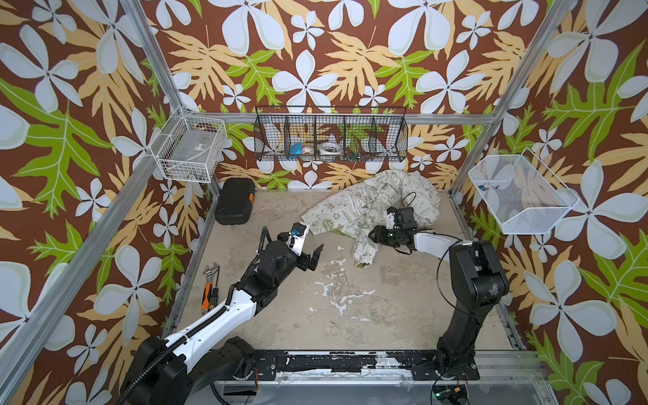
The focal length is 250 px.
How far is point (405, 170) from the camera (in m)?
1.17
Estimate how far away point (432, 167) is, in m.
1.17
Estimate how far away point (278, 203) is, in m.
1.19
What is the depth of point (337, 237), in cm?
106.6
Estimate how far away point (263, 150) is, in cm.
99.5
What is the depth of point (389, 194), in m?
1.13
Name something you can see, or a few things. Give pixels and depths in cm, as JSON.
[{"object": "black tool case", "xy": [236, 198], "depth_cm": 114.4}]
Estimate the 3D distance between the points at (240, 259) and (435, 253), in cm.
71.9
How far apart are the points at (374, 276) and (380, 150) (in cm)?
56.6
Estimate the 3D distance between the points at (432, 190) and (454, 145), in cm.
21.6
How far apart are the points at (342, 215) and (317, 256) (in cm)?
40.2
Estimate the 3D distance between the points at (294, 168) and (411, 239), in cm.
65.5
